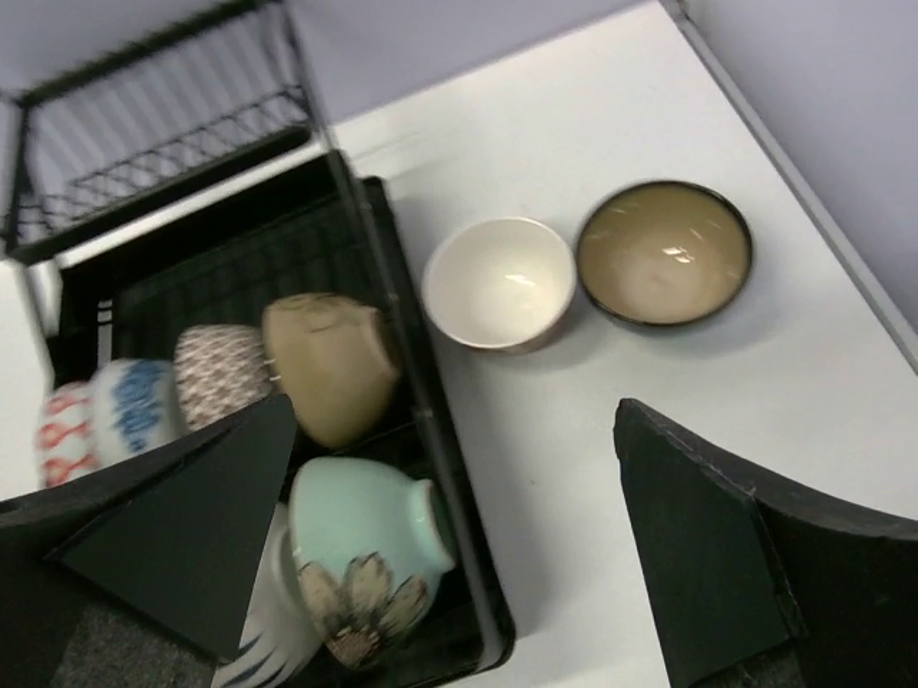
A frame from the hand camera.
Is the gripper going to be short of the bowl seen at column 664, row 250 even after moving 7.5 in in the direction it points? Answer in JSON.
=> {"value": true}
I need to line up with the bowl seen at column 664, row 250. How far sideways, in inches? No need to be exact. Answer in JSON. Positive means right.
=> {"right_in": 6}
